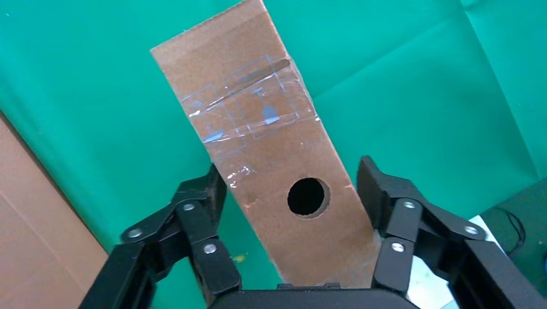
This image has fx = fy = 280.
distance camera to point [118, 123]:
0.326 m
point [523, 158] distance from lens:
0.395 m
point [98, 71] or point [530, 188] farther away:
Point [530, 188]
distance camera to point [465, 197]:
0.400 m
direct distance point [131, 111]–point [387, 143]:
0.322 m
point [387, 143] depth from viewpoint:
0.371 m
